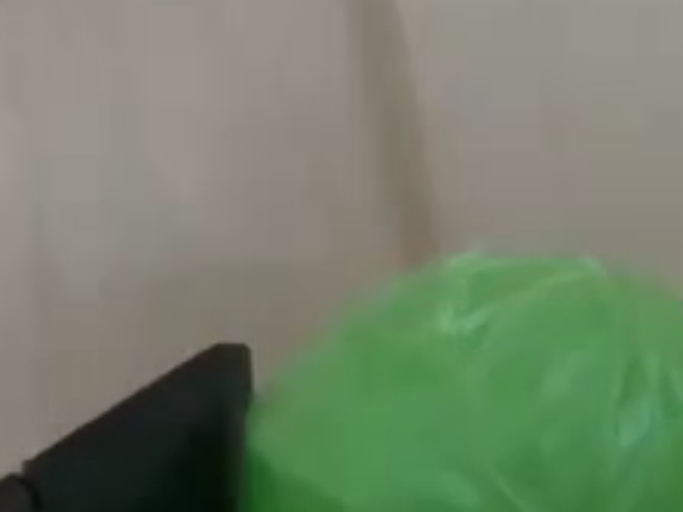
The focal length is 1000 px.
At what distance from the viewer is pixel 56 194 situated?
0.13 meters

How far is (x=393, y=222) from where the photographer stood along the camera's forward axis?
0.436 feet

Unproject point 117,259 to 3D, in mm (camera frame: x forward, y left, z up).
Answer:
(133, 29, 0)

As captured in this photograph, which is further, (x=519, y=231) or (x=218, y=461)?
(x=519, y=231)

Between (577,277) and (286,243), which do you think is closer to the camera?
(577,277)

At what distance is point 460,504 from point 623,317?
0.86 inches

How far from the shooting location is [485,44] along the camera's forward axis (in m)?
0.13

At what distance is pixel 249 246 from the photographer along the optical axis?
0.13m

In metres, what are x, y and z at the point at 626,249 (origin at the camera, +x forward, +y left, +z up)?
(0.133, -0.039, 0.001)

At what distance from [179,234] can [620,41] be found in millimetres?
64

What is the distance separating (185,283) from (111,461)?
2.19 inches

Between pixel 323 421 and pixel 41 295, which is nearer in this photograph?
pixel 323 421

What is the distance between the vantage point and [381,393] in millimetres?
83

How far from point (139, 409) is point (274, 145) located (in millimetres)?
51

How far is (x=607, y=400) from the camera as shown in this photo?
80 millimetres

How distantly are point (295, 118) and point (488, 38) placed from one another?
2.8 cm

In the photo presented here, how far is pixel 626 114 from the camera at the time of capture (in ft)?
0.43

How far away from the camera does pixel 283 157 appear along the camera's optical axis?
13.2 cm

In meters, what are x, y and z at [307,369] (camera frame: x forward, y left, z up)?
(0.088, 0.003, -0.010)

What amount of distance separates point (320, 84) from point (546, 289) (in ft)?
0.18

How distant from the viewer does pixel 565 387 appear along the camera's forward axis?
8.0 centimetres
